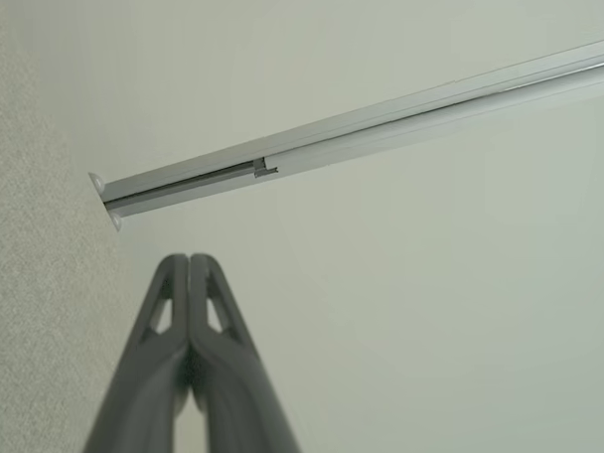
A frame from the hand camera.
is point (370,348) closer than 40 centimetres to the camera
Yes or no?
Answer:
No
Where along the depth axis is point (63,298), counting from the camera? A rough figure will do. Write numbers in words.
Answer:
Twenty-eight centimetres
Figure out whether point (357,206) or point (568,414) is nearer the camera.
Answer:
Point (357,206)
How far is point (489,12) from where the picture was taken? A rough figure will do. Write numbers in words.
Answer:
Sixty-five centimetres
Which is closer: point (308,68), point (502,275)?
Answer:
Point (308,68)
